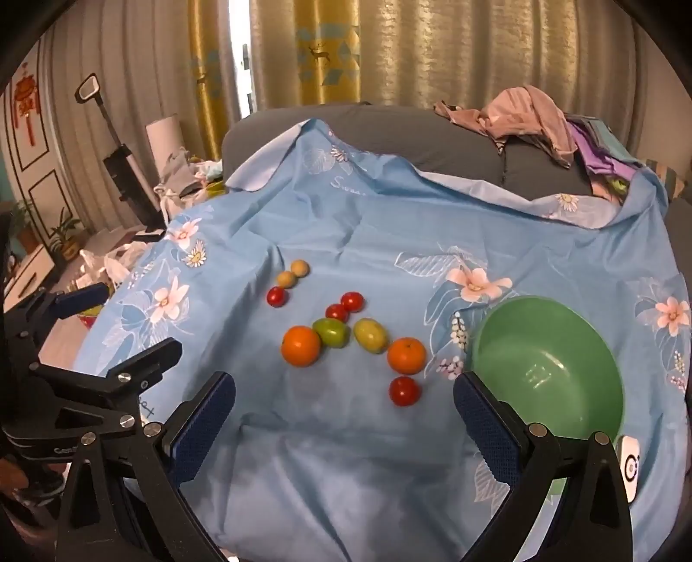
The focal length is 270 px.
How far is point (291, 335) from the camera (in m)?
0.28
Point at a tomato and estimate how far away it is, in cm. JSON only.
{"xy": [405, 390], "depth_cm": 24.8}
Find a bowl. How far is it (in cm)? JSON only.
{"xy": [549, 372], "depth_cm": 25.8}
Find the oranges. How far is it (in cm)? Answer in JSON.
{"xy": [301, 346], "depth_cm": 27.6}
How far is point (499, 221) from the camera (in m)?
0.50
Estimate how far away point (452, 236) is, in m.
0.46
